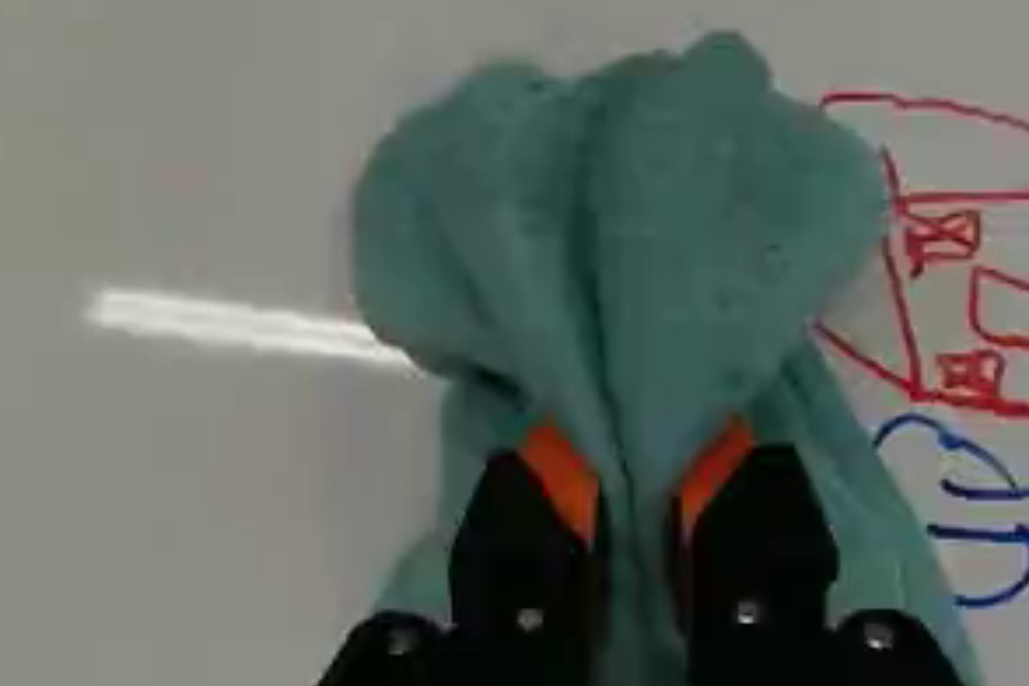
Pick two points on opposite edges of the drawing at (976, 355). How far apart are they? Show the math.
Physical size ≈ 14.8 cm
Edges: (934, 98), (1016, 595)
Size in the image = sqrt((1016 - 934)^2 + (595 - 98)^2) = 504 px
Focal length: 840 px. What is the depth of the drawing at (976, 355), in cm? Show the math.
Distance from the camera = focal length * physical size / size in the image = 840 * 14.8 / 504 = 24.7 cm
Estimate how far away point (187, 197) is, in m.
0.256
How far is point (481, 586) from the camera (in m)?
0.128
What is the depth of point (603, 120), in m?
0.196
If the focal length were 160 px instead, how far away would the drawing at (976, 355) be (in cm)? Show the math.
Distance from the camera = focal length * physical size / size in the image = 160 * 14.8 / 504 = 4.7 cm
